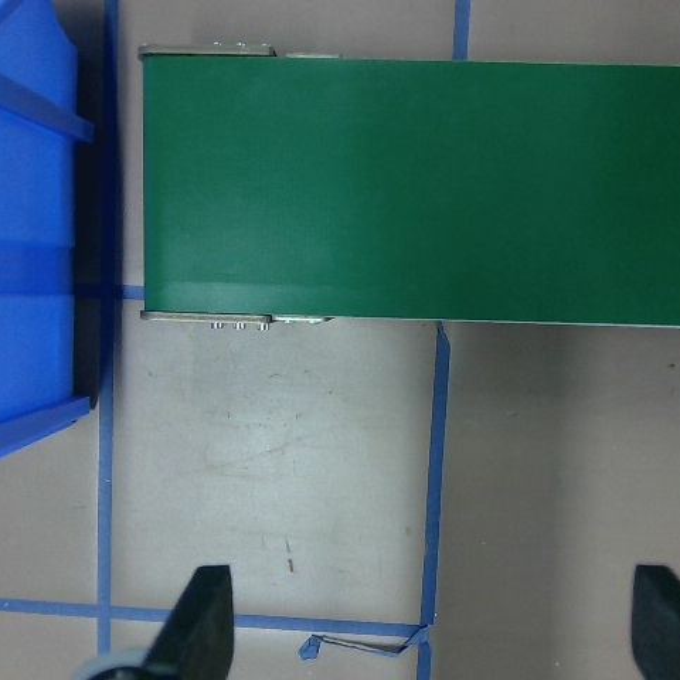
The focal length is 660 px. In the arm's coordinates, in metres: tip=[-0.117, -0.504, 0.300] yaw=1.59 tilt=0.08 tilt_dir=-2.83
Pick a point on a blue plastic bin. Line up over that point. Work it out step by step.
Blue plastic bin: at (13, 126)
Spot straight below the gripper: (418, 405)
Offset right in the image ~ -0.229 m
Offset up in the image ~ 0.175 m
Image right, in the arm's axes = (cos(yaw), sin(yaw)) = (cos(1.59), sin(1.59)) = (-0.019, 1.000)
Image up, in the arm's axes = (-sin(yaw), cos(yaw)) = (-1.000, -0.019)
Move = offset right * image right + offset up * image up = -0.229 * (-0.019, 1.000) + 0.175 * (-1.000, -0.019) = (-0.171, -0.232) m
Target = tip + move = (-0.117, -0.504) + (-0.171, -0.232) = (-0.288, -0.736) m
Length of the move = sqrt((-0.171)**2 + (-0.232)**2) = 0.288 m
Lined up before the move (within 0.02 m)? 0.288 >= 0.02, so no
